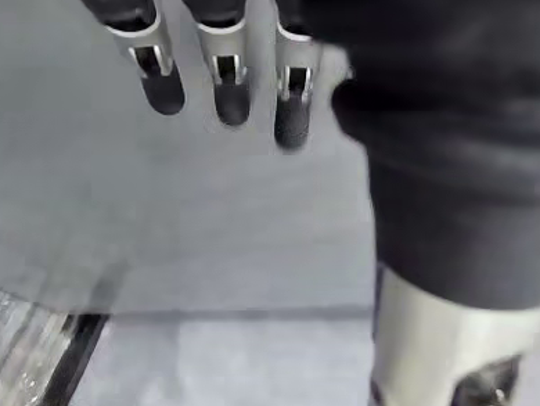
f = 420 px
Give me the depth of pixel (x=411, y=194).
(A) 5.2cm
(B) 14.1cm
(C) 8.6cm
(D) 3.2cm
A
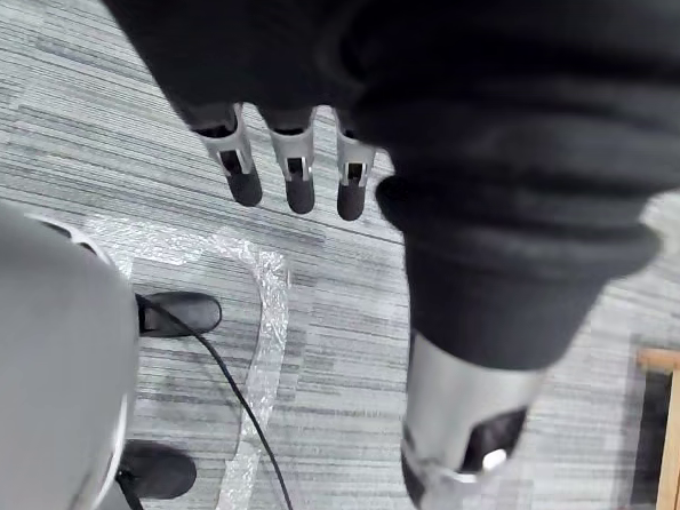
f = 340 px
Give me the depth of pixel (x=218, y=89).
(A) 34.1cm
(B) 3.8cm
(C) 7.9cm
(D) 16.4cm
C
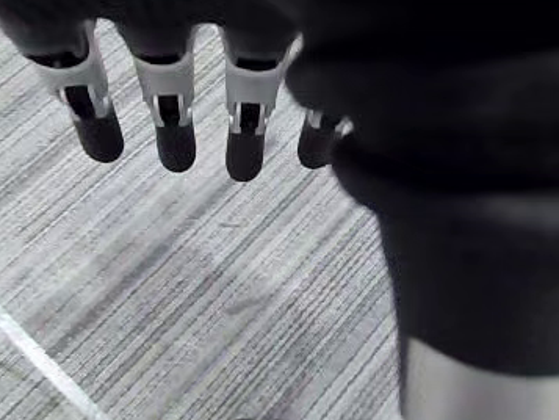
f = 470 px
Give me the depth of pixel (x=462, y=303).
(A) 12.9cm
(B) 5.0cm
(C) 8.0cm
C
